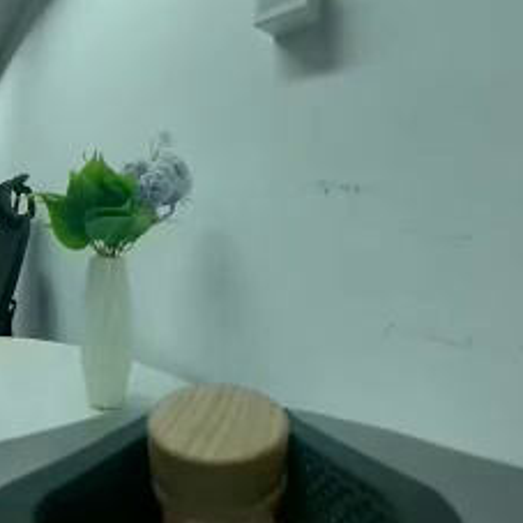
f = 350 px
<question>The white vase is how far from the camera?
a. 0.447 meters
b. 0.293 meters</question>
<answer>a</answer>
